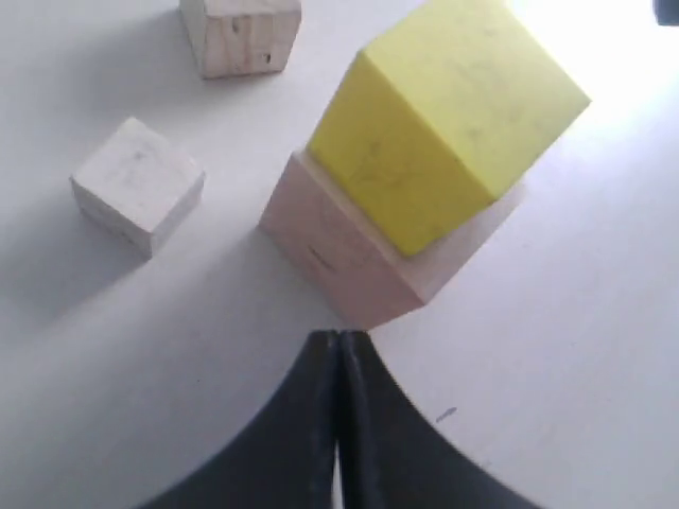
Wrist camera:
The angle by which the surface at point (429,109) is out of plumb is 87 degrees.
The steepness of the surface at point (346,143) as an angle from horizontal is 89 degrees.
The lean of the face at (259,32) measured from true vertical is 1 degree.
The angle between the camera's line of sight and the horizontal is 65 degrees.
